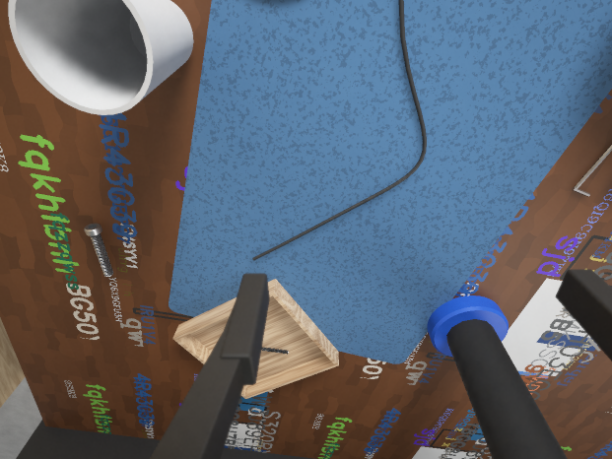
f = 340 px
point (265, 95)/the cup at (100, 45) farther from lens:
point (265, 95)
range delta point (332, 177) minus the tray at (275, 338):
-12.0 centimetres
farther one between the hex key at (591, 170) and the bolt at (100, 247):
the bolt
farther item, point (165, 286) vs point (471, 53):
point (165, 286)
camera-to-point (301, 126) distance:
30.1 centimetres
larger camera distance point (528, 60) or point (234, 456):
point (234, 456)
